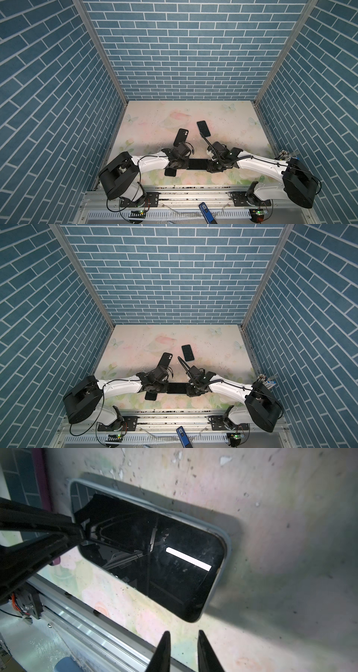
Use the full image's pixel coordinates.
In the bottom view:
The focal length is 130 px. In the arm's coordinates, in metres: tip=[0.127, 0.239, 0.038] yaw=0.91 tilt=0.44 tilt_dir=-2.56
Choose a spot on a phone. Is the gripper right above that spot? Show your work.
Phone: at (147, 556)
Going straight down, the gripper lands at: (188, 620)
Offset right in the picture ≈ -0.041 m
Offset up in the picture ≈ 0.049 m
Picture right, in the arm's axes = (cos(yaw), sin(yaw)) = (cos(0.91), sin(0.91)) = (0.614, 0.790)
Picture up, in the arm's axes = (-sin(yaw), cos(yaw)) = (-0.790, 0.614)
Move = offset right × picture right + offset up × picture up = -0.041 × (0.614, 0.790) + 0.049 × (-0.790, 0.614) = (-0.064, -0.002) m
New position = tip + move = (0.127, 0.239) + (-0.064, -0.002) = (0.063, 0.237) m
Distance to move = √((-0.064)² + (-0.002)²) = 0.064 m
Lined up (within 0.02 m)? 0.064 ≥ 0.02, so no
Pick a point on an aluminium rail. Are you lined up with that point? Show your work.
Aluminium rail: at (87, 613)
Going straight down, the gripper lands at: (188, 620)
Offset right in the picture ≈ -0.173 m
Offset up in the picture ≈ -0.054 m, after correcting for the viewing angle (in raw pixels, the point is above the landing spot)
Picture right, in the arm's axes = (cos(yaw), sin(yaw)) = (cos(0.91), sin(0.91)) = (0.614, 0.790)
Picture up, in the arm's axes = (-sin(yaw), cos(yaw)) = (-0.790, 0.614)
Move = offset right × picture right + offset up × picture up = -0.173 × (0.614, 0.790) + (-0.054) × (-0.790, 0.614) = (-0.064, -0.170) m
New position = tip + move = (0.127, 0.239) + (-0.064, -0.170) = (0.063, 0.069) m
Distance to move = √((-0.064)² + (-0.170)²) = 0.182 m
Lined up (within 0.02 m)? 0.182 ≥ 0.02, so no
